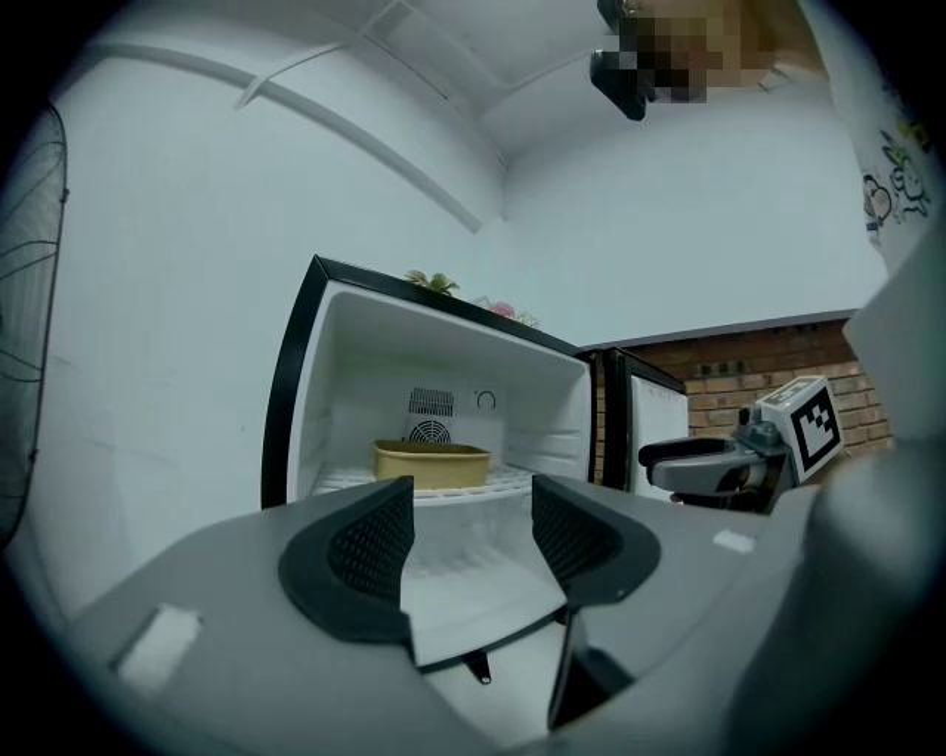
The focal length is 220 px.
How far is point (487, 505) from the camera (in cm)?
43.0
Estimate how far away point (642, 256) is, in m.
0.684
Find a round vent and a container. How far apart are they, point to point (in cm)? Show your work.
Round vent: at (430, 433), depth ≈ 39.3 cm
Container: at (430, 462), depth ≈ 26.2 cm
Offset across the image ≈ 2.6 cm
Depth offset = 39.3 - 26.2 = 13.1 cm
Total distance = sqrt(offset across the image^2 + depth offset^2) = sqrt(2.6^2 + 13.1^2) = 13.4 cm
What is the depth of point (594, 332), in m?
0.784
